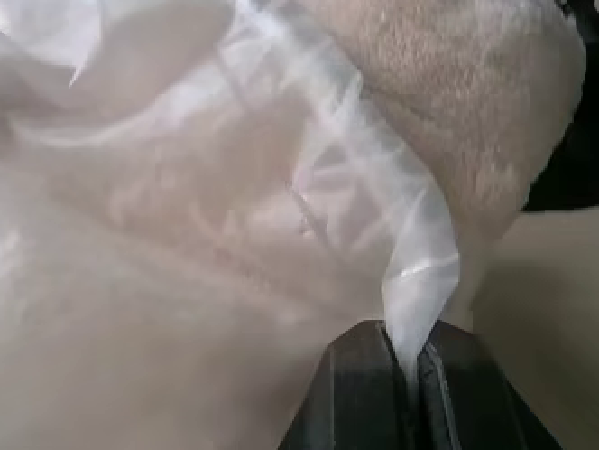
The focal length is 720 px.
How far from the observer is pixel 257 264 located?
0.344 feet

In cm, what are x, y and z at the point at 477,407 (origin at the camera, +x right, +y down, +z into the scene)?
(1.8, 1.8, 6.9)

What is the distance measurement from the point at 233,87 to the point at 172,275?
0.097 feet

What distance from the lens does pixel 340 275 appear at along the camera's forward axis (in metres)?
0.102

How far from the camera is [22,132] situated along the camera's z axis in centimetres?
10.7

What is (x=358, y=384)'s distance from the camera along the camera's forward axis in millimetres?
74

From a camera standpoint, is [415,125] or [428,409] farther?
[415,125]

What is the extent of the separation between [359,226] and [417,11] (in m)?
0.040

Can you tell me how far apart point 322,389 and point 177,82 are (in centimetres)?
5.8

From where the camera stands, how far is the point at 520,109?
0.118 metres

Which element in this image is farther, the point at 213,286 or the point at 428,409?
the point at 213,286

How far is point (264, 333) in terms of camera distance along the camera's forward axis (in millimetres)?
101

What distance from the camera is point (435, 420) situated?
0.226ft

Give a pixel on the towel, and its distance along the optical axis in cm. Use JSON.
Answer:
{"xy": [446, 53], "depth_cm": 11.7}

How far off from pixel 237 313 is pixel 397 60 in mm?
47

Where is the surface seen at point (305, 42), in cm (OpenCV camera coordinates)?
(0.1, -2.7, 11.1)

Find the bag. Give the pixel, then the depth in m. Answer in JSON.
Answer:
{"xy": [412, 288], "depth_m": 0.088}

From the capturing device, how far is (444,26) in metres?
0.118
